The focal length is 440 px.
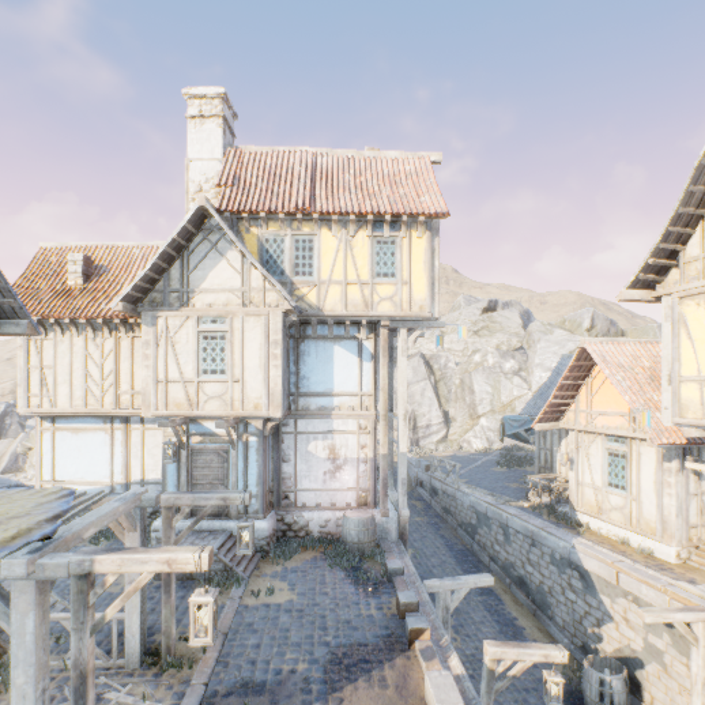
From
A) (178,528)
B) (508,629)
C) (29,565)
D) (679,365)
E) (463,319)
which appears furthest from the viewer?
(463,319)

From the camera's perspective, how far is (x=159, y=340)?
12.5m

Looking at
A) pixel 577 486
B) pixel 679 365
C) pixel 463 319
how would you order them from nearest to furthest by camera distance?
pixel 679 365
pixel 577 486
pixel 463 319

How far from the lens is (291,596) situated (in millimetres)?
9635

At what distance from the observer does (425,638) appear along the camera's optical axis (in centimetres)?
771

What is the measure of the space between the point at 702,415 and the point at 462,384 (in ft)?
129

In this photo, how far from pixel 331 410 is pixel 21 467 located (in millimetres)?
39733

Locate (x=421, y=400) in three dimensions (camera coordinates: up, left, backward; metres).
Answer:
(-5.61, -7.78, -49.19)

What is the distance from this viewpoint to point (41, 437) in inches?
557

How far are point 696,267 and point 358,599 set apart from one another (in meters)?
10.5

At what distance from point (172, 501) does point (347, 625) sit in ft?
14.4

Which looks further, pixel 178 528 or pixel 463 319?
pixel 463 319

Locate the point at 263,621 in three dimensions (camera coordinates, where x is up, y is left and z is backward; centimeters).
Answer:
(-557, 184, -859)

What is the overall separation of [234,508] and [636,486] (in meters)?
12.0

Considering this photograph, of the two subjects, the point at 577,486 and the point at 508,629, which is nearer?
the point at 508,629

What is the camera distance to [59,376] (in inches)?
539

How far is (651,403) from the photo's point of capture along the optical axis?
12328mm

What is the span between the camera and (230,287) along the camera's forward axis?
42.1ft

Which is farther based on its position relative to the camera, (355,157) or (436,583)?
(355,157)

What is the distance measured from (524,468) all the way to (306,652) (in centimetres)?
2072

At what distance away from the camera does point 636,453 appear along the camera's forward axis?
515 inches

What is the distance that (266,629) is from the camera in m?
8.29

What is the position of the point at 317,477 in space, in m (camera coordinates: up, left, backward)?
(-3.93, 1.09, -13.36)
